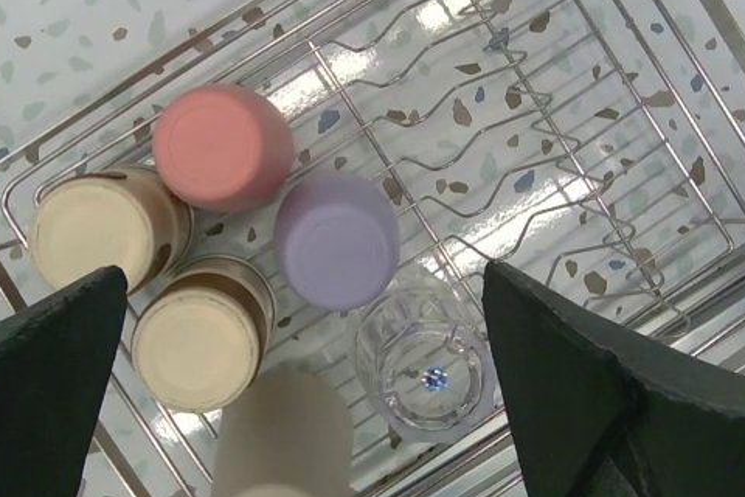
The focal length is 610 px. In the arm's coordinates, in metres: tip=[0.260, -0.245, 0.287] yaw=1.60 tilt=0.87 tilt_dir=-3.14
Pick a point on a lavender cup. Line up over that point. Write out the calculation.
Lavender cup: pixel (337, 241)
Spot straight below the gripper: (308, 233)
Error right in the image ≈ 0.014 m
Error up in the image ≈ -0.003 m
Image right, in the arm's axes = (cos(yaw), sin(yaw)) = (cos(1.60), sin(1.60)) = (-0.029, 1.000)
Image up, in the arm's axes = (-sin(yaw), cos(yaw)) = (-1.000, -0.029)
Move = error right · image right + error up · image up = 0.014 · (-0.029, 1.000) + (-0.003) · (-1.000, -0.029) = (0.003, 0.014) m
Goal = tip + move = (0.260, -0.245) + (0.003, 0.014) = (0.263, -0.231) m
Distance to move = √(0.003² + 0.014²) = 0.014 m
Lined up to begin with (within 0.02 m)? 0.014 < 0.02, so yes
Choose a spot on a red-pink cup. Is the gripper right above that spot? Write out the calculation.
Red-pink cup: pixel (224, 145)
Spot straight below the gripper: (308, 233)
Error right in the image ≈ -0.040 m
Error up in the image ≈ 0.041 m
Image right, in the arm's axes = (cos(yaw), sin(yaw)) = (cos(1.60), sin(1.60)) = (-0.029, 1.000)
Image up, in the arm's axes = (-sin(yaw), cos(yaw)) = (-1.000, -0.029)
Move = error right · image right + error up · image up = -0.040 · (-0.029, 1.000) + 0.041 · (-1.000, -0.029) = (-0.040, -0.041) m
Goal = tip + move = (0.260, -0.245) + (-0.040, -0.041) = (0.220, -0.286) m
Distance to move = √((-0.040)² + (-0.041)²) = 0.057 m
Lined up (within 0.02 m)? 0.057 ≥ 0.02, so no
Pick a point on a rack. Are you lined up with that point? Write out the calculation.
Rack: pixel (486, 55)
Spot straight below the gripper: (308, 233)
Error right in the image ≈ 0.125 m
Error up in the image ≈ 0.116 m
Image right, in the arm's axes = (cos(yaw), sin(yaw)) = (cos(1.60), sin(1.60)) = (-0.029, 1.000)
Image up, in the arm's axes = (-sin(yaw), cos(yaw)) = (-1.000, -0.029)
Move = error right · image right + error up · image up = 0.125 · (-0.029, 1.000) + 0.116 · (-1.000, -0.029) = (-0.120, 0.122) m
Goal = tip + move = (0.260, -0.245) + (-0.120, 0.122) = (0.140, -0.123) m
Distance to move = √((-0.120)² + 0.122²) = 0.171 m
Lined up (within 0.02 m)? 0.171 ≥ 0.02, so no
